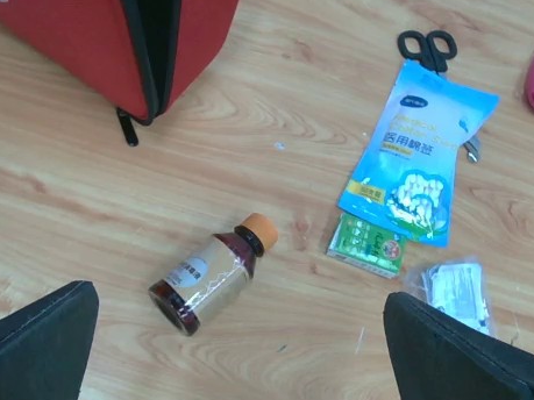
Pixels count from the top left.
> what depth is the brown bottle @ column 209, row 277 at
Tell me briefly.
The range from the camera to the brown bottle @ column 209, row 277 is 34.4 cm.
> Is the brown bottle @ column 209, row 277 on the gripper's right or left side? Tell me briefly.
The brown bottle @ column 209, row 277 is positioned to the gripper's left.
